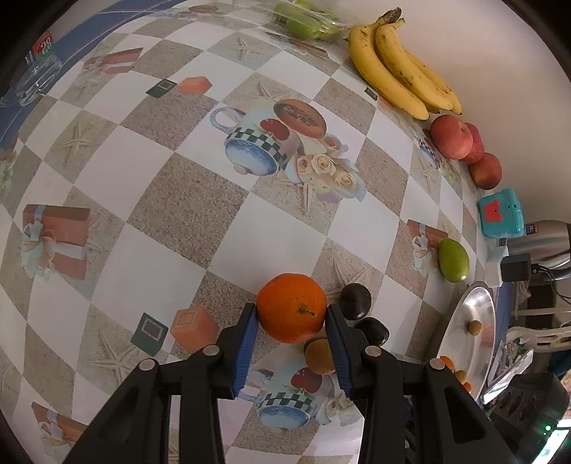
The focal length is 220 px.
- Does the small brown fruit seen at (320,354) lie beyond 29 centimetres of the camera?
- no
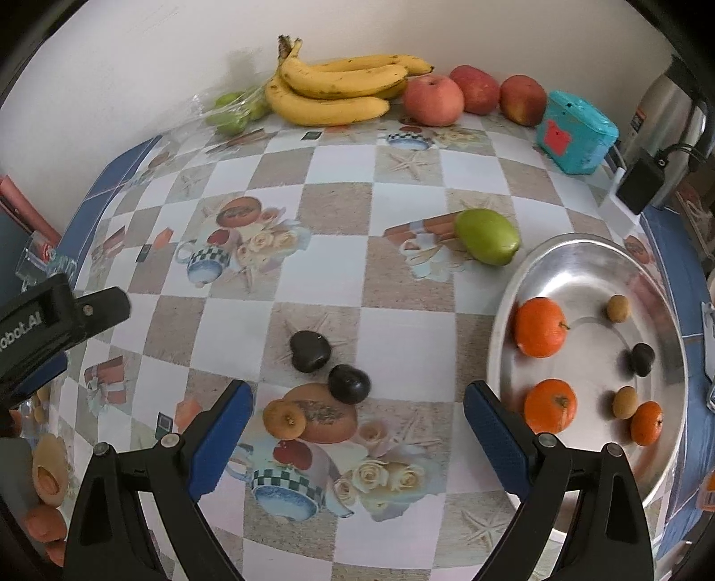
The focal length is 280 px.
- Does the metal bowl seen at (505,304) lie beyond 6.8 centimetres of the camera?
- yes
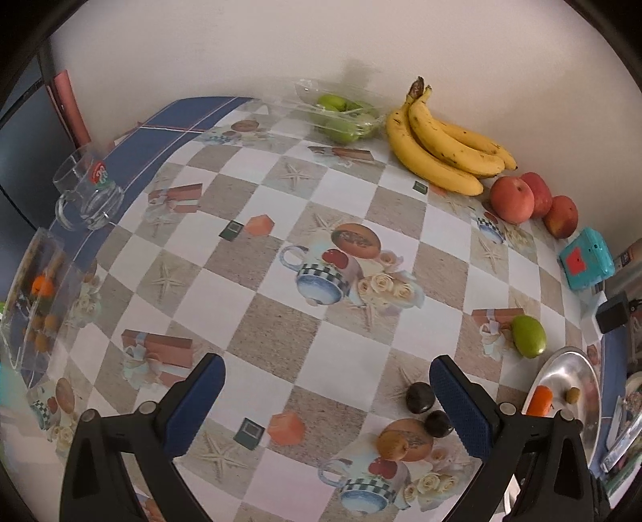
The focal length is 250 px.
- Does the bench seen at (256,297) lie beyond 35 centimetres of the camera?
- no
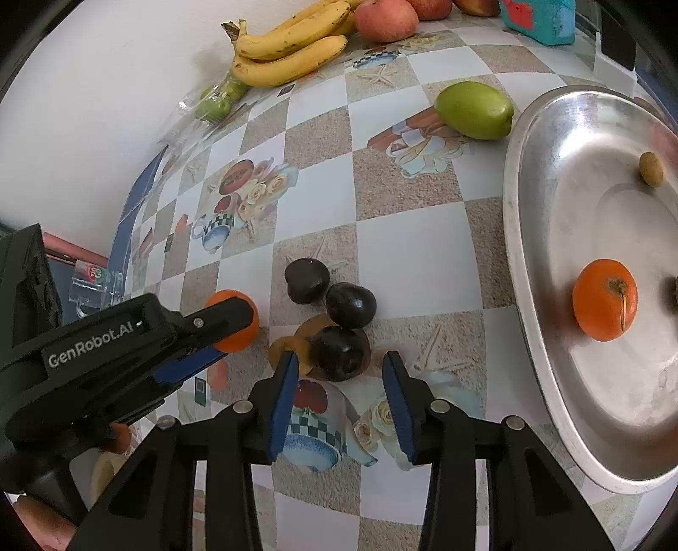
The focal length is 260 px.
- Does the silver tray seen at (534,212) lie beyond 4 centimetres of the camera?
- yes
